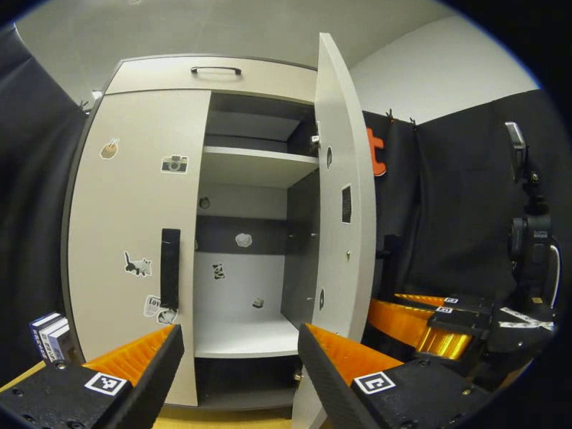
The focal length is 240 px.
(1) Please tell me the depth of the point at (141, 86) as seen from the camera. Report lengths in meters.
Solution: 0.358
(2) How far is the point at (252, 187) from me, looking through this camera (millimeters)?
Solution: 697
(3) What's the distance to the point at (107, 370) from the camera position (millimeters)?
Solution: 58
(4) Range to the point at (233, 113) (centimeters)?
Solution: 51.1
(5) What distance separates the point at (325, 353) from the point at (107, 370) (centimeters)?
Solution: 11.4
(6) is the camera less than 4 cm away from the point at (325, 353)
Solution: no
